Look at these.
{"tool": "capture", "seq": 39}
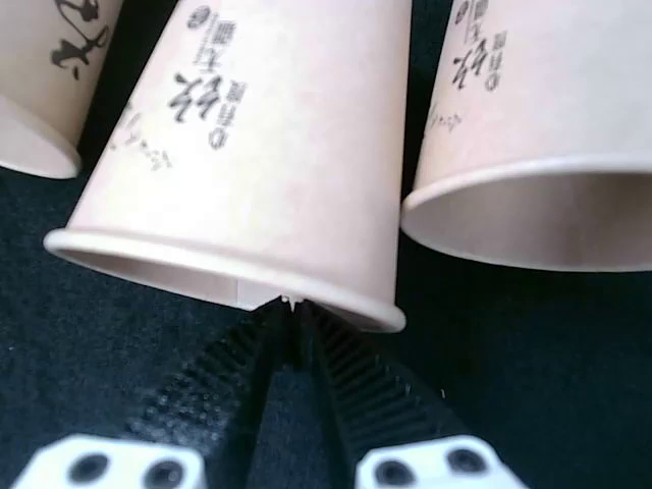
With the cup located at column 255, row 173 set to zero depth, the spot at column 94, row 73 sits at 5 cm.
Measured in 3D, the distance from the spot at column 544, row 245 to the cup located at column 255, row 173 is 9 cm.
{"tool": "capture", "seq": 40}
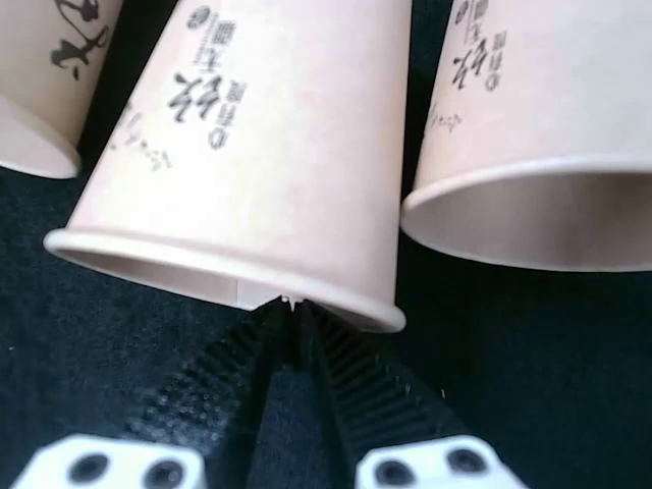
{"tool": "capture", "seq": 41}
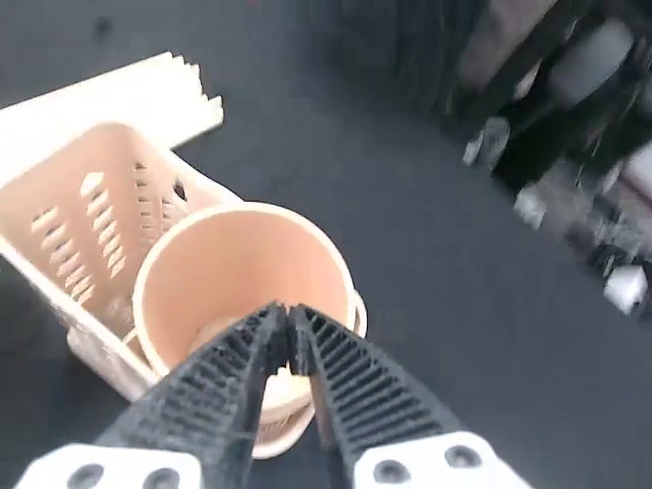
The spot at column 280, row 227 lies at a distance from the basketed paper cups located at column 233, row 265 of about 4 cm.
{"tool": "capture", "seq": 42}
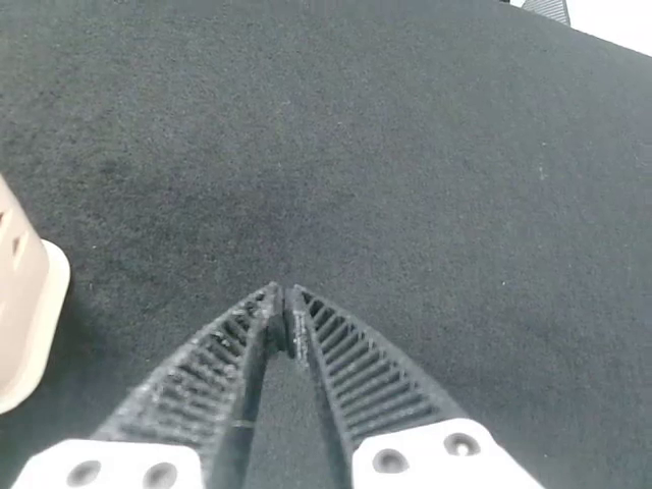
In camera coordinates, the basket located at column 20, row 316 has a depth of 16 cm.
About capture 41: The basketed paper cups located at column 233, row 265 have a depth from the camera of 22 cm.
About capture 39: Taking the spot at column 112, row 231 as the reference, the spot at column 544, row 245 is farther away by 5 cm.
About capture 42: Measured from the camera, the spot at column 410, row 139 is 28 cm away.
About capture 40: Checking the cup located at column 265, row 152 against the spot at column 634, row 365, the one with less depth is the cup located at column 265, row 152.
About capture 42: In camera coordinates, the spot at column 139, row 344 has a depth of 19 cm.
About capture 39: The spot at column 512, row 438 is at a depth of 13 cm.
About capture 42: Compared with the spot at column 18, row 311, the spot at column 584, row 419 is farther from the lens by 6 cm.
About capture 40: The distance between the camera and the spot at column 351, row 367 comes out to 10 cm.
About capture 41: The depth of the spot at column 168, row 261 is 19 cm.
